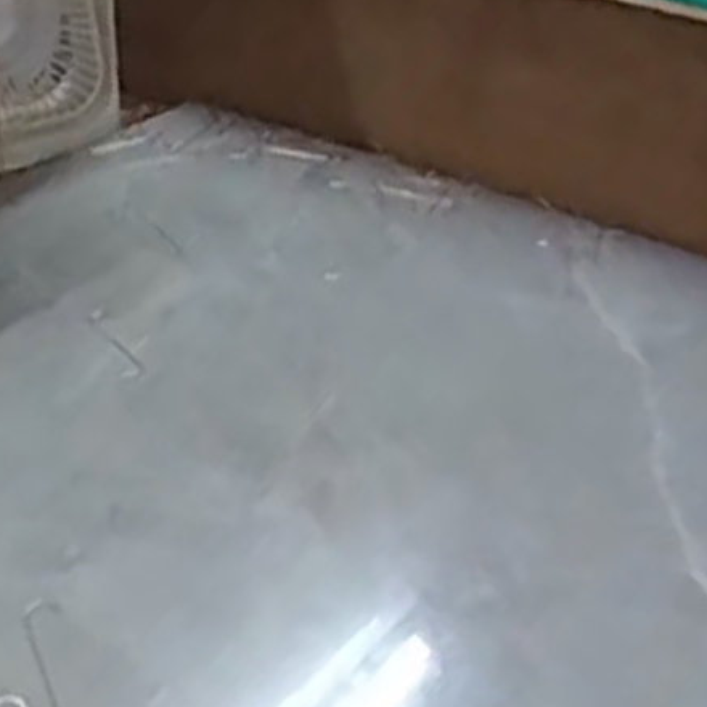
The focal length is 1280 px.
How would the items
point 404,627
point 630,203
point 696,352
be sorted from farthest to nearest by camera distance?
point 630,203 → point 696,352 → point 404,627

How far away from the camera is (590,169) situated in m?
0.858

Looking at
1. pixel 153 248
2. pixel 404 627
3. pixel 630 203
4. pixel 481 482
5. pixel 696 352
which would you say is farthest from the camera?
pixel 630 203

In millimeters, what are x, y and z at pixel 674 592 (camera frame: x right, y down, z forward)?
(131, 97, 524)

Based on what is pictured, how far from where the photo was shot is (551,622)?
1.669ft

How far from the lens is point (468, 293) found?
747 mm

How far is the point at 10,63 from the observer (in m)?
0.906

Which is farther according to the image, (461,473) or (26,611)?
(461,473)

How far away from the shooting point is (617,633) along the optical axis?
1.659ft

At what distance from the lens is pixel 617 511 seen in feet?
1.890

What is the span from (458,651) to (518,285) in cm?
30.4

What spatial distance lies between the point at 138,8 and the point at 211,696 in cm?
63.9

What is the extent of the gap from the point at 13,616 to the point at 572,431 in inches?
11.02

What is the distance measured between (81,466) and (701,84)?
1.375ft

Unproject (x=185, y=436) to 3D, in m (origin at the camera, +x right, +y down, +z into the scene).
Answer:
(-0.080, 0.039, 0.610)

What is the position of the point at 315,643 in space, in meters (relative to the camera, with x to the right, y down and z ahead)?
(-0.014, 0.111, 0.496)

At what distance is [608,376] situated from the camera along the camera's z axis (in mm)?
671

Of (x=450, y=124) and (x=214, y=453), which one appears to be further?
(x=450, y=124)

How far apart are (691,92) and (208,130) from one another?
0.356m

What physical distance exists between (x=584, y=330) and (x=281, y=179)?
0.861ft

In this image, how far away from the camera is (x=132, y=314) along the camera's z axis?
705 millimetres

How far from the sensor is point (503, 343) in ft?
2.273

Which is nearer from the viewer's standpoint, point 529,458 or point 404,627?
point 404,627
